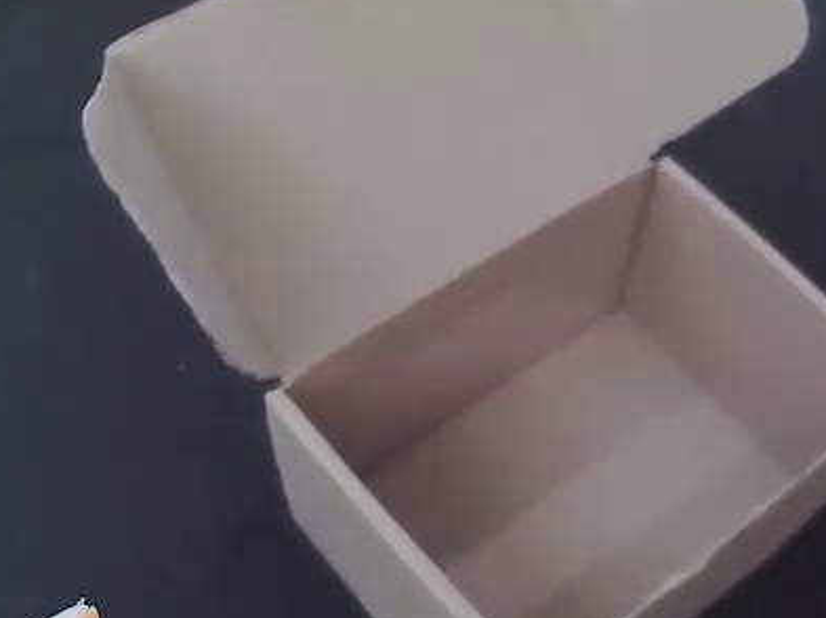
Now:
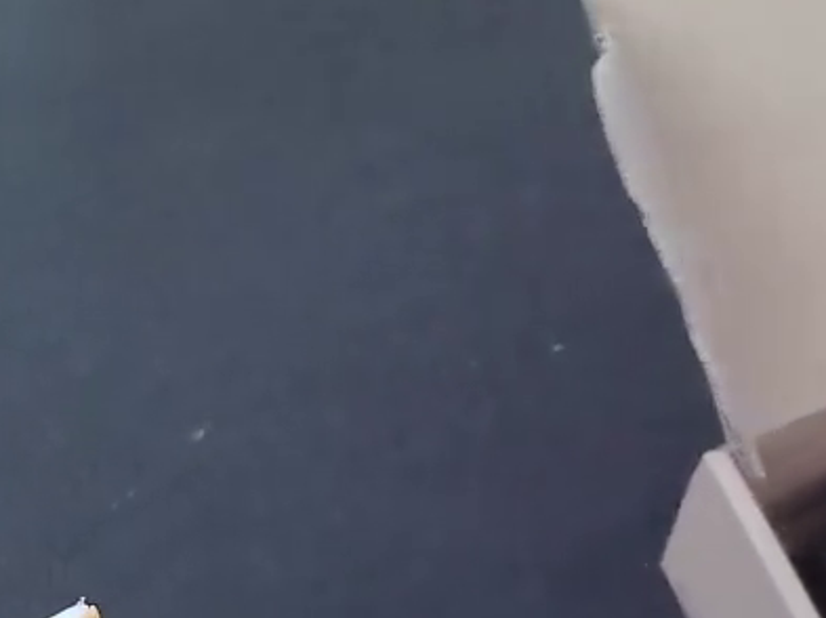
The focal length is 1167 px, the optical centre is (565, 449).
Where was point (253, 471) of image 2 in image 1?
out of view
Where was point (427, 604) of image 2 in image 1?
[112, 594]
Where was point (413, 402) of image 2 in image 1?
[74, 437]
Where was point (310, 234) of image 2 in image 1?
out of view
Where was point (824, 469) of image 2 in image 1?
[403, 401]
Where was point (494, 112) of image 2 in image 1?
[110, 188]
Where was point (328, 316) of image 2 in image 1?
[1, 385]
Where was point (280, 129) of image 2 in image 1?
out of view
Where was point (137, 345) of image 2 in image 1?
out of view
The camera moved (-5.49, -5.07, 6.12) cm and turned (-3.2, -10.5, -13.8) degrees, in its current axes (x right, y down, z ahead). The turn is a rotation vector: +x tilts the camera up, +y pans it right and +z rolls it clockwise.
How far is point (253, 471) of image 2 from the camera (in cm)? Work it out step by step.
Match in image 1: out of view, so can't triangulate
Depth by eye ≈ 38.0 cm
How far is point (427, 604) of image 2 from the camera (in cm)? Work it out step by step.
Match in image 1: (112, 594)
Lens distortion: too large to triangulate
Depth by eye ≈ 36.5 cm
